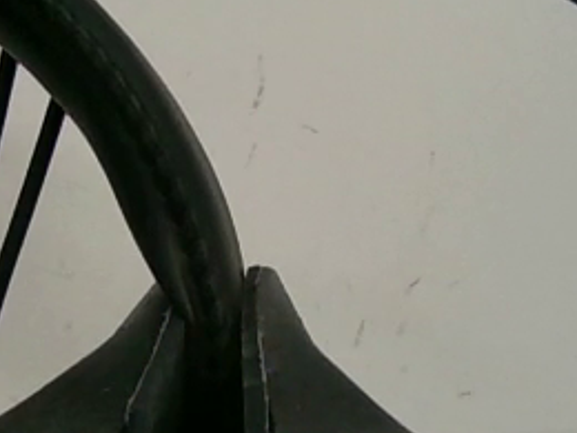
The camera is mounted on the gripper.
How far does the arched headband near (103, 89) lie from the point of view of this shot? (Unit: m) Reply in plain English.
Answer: The distance from the camera to the arched headband near (103, 89) is 0.116 m.
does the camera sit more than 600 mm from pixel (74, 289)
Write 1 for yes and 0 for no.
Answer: 0
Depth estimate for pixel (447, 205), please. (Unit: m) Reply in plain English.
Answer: The z-distance from the camera to pixel (447, 205) is 0.483 m.
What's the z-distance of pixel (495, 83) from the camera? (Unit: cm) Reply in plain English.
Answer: The z-distance from the camera to pixel (495, 83) is 53.4 cm.
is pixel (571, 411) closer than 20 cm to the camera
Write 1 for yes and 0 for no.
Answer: 0
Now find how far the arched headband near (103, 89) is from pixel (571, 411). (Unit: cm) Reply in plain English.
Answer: A string stretched from pixel (571, 411) to the arched headband near (103, 89) would measure 40.8 cm.
